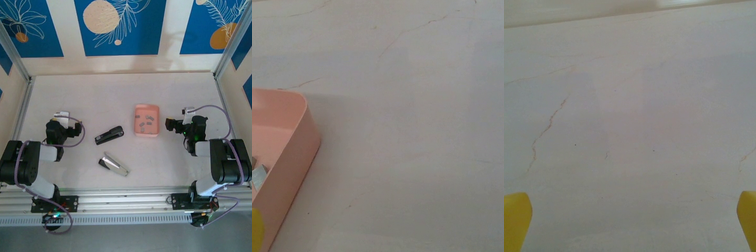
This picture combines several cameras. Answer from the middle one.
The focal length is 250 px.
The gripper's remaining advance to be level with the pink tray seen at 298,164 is 7.9 centimeters.
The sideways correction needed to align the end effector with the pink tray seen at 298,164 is 6.2 centimeters left.
